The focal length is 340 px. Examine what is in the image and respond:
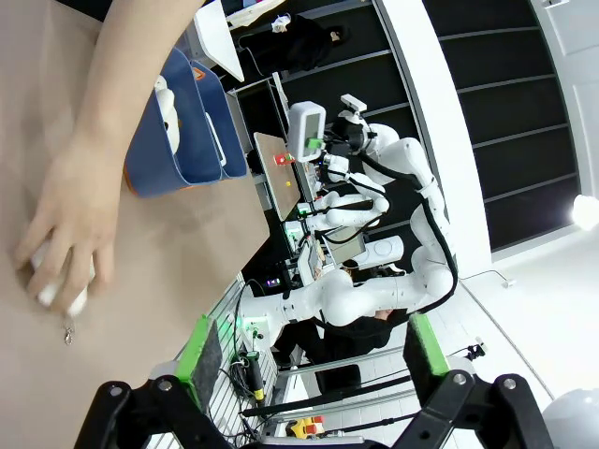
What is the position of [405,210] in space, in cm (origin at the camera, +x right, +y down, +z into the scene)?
(145.1, -26.4, 442.0)

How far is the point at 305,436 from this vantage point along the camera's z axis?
104.1cm

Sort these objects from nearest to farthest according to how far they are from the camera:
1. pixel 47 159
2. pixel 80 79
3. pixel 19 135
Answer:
pixel 19 135
pixel 47 159
pixel 80 79

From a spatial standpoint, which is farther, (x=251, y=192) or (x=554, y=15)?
(x=554, y=15)

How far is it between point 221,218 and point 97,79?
603 mm

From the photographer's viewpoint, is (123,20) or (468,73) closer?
(123,20)

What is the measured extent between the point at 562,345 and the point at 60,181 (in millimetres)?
3734

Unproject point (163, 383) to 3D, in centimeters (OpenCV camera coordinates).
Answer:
(-4.4, 5.1, 9.7)

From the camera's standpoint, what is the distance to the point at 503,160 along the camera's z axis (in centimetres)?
391.7

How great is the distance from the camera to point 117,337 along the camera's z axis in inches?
14.96

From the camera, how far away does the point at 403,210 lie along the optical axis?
4429 millimetres

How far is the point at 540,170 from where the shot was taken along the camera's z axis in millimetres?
3884

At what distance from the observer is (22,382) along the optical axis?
0.22 m

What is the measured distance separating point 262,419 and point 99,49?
1.07 meters

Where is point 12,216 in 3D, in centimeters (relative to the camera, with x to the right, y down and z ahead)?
(-29.5, -1.3, 26.2)

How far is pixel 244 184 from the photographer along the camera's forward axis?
111.7cm

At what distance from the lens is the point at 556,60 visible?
331.1 cm

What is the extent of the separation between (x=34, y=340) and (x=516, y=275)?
15.788 ft

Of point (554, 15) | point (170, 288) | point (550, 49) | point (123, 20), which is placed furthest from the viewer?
point (550, 49)

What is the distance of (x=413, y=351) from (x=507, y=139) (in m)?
4.78

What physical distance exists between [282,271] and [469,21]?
3881 millimetres

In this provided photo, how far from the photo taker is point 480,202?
161.26 inches
